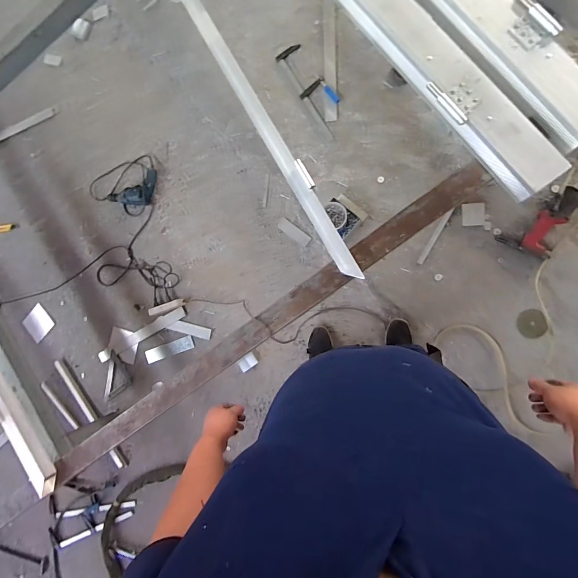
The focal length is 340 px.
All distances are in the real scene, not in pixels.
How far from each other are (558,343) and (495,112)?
94.5cm

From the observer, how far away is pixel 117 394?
158.6 centimetres

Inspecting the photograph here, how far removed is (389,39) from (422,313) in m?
0.967

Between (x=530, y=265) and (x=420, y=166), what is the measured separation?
58.4cm

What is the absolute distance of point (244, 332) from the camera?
3.534ft

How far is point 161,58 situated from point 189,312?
1.264 meters

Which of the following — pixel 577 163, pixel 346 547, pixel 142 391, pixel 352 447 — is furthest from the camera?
pixel 142 391

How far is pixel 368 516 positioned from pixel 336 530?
0.024 metres

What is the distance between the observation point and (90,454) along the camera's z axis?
3.740 feet

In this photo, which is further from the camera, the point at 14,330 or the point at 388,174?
the point at 14,330

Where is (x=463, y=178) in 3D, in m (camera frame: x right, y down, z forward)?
(0.492, -0.313, 0.955)

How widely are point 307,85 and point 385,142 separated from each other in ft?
1.464

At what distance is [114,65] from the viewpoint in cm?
173.5

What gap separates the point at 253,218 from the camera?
1.550 meters

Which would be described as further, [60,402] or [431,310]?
[60,402]

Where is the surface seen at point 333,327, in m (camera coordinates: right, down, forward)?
(0.195, 0.165, 1.468)

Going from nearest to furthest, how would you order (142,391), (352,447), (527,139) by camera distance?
(352,447) < (527,139) < (142,391)

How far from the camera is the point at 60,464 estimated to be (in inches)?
46.55

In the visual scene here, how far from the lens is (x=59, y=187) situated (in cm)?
171.8

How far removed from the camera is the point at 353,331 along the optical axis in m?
1.456

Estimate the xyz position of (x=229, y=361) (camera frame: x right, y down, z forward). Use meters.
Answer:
(-0.191, 0.235, 1.089)

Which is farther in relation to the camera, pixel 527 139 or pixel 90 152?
pixel 90 152

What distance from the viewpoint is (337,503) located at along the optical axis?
9.88 inches
